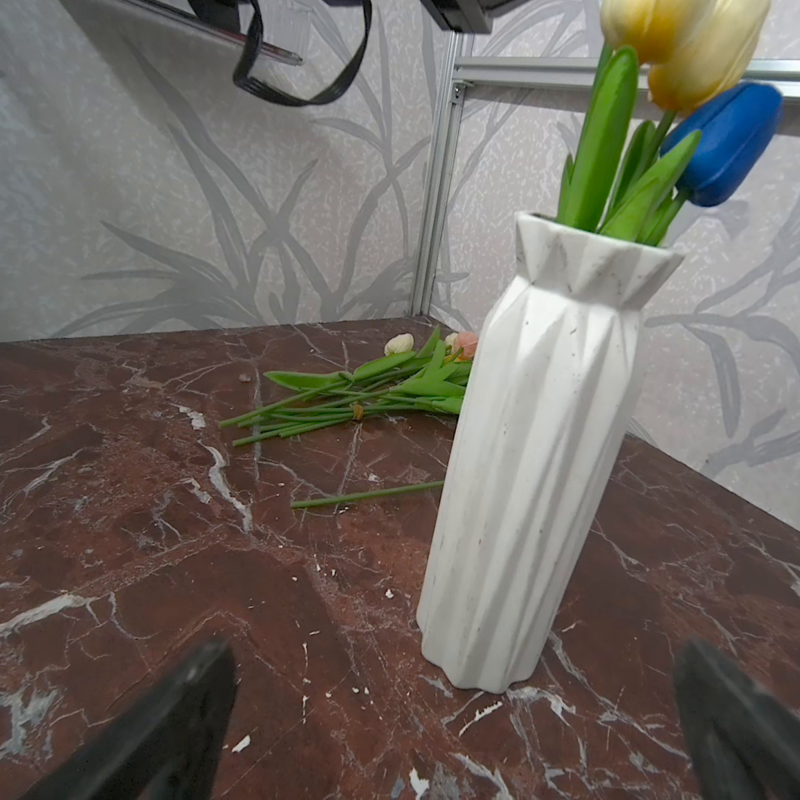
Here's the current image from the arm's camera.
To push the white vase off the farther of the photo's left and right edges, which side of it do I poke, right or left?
right
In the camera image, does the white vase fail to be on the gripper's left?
yes
